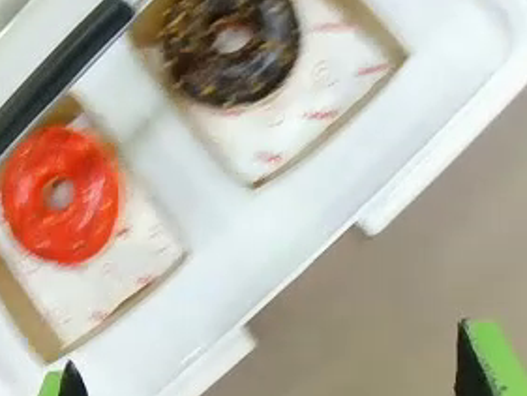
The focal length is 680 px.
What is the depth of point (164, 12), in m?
0.446
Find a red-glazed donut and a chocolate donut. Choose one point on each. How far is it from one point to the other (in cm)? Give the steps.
Red-glazed donut: pixel (60, 160), depth: about 44.3 cm
Chocolate donut: pixel (231, 30), depth: about 43.4 cm
Offset across the image: about 14.0 cm
Depth offset = 44.3 - 43.4 = 0.9 cm
Distance = sqrt(offset across the image^2 + depth offset^2) = sqrt(14.0^2 + 0.9^2) = 14.0 cm
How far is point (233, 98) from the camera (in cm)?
43.1
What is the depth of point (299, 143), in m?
0.432
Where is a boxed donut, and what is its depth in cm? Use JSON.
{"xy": [259, 124], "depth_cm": 43.6}
